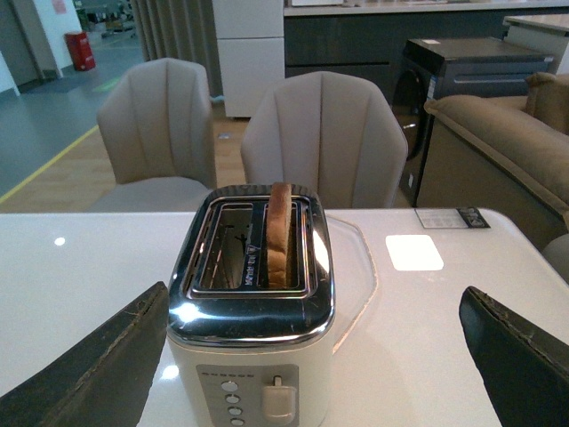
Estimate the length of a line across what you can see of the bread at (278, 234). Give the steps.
Actual size ≈ 2.2 cm
Opposite edges: (266, 233), (289, 235)
Size in the image = √((289 - 266)² + (235 - 233)²) = 23 px
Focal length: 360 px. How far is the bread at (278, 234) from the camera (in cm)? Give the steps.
Distance = focal length · actual size / size in the image = 360 · 2.2 / 23 = 34.4 cm
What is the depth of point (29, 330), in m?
0.52
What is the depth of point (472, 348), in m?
0.09
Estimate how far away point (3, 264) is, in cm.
64.3
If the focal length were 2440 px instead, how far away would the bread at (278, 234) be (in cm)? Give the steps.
Distance = focal length · actual size / size in the image = 2440 · 2.2 / 23 = 233.4 cm
